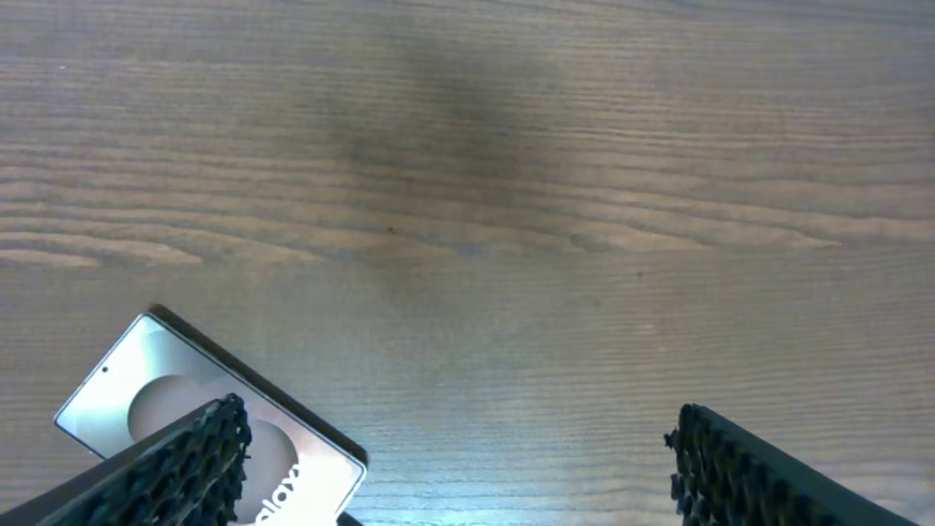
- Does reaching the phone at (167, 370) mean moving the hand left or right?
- left
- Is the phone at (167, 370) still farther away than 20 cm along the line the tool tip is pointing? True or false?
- false
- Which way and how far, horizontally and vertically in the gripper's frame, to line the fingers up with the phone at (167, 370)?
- left: 17.5 cm; down: 10.3 cm
